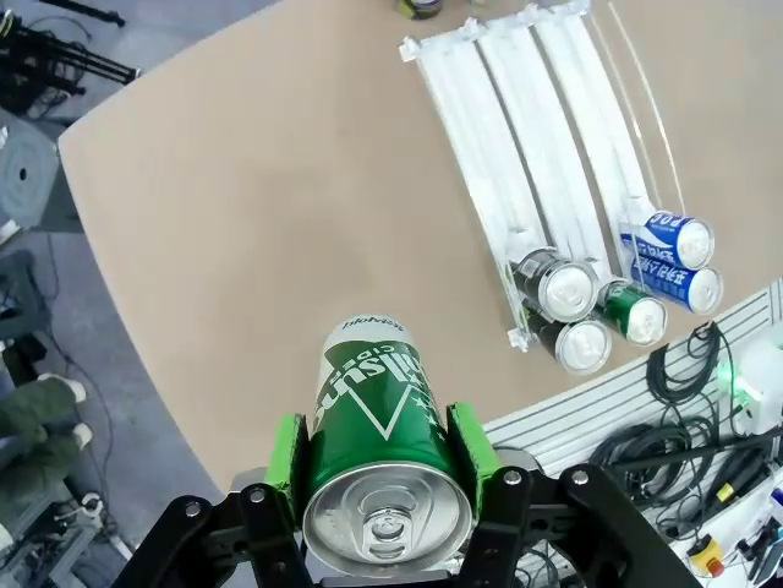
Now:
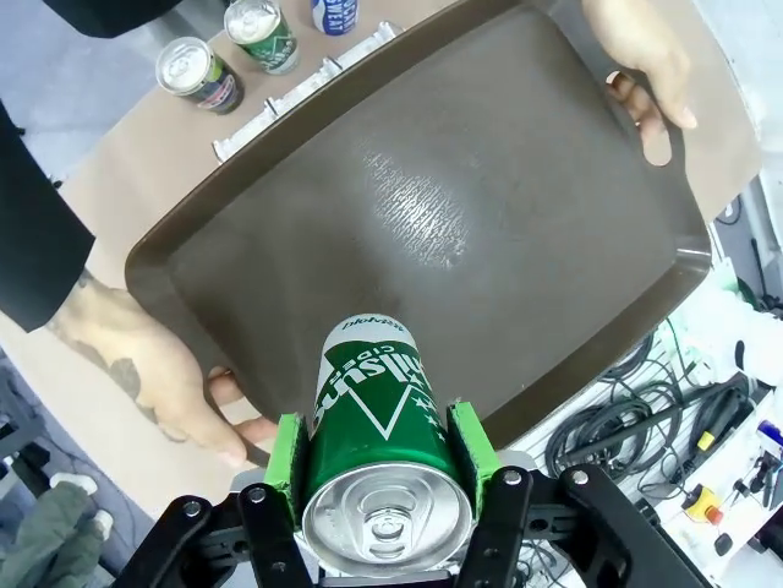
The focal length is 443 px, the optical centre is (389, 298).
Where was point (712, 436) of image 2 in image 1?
[732, 489]
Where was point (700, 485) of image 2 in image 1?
[709, 535]
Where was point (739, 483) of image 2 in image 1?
[743, 542]
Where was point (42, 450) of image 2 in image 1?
[39, 345]
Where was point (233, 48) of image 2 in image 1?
out of view
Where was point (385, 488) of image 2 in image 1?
moved
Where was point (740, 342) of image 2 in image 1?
out of view
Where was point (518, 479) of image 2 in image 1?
on the gripper
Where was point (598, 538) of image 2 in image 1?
on the gripper
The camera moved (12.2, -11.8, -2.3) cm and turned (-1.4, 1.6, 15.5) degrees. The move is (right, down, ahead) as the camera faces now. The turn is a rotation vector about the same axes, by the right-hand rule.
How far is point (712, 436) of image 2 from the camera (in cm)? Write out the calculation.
In image 1: (732, 489)
Lens distortion: too large to triangulate
Estimated depth ≈ 79.3 cm
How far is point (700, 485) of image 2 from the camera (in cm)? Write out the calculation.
In image 1: (709, 535)
Lens distortion: too large to triangulate
Estimated depth ≈ 78.9 cm
